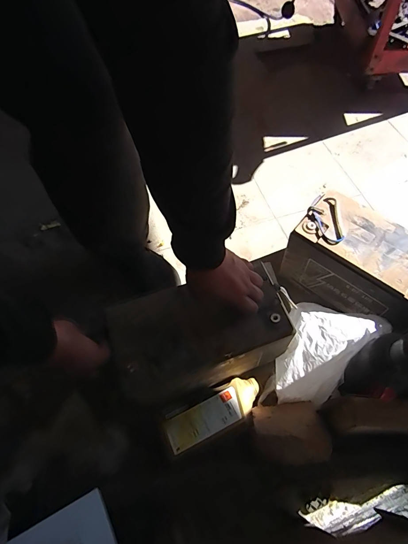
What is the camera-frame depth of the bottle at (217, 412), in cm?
66.4
